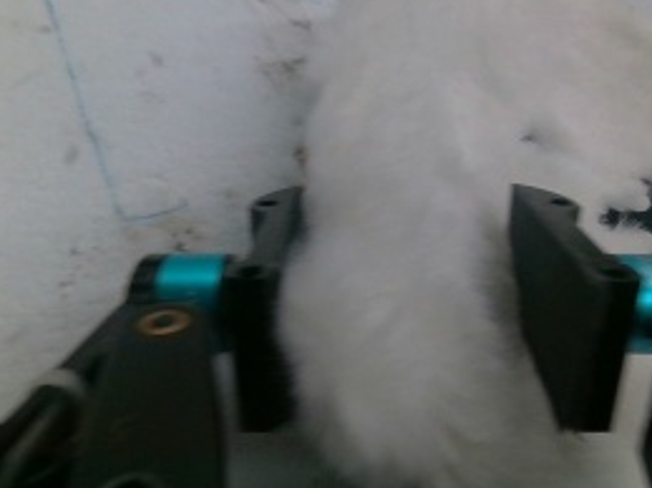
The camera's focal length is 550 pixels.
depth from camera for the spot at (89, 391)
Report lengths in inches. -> Somewhere near 2.7 in.
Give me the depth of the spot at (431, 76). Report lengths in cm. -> Somewhere near 11.9 cm.
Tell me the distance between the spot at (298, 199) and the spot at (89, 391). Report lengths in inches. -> About 1.9 in.
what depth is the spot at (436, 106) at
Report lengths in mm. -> It's 114 mm away.
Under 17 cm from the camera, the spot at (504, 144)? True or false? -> true
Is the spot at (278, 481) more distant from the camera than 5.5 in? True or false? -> false
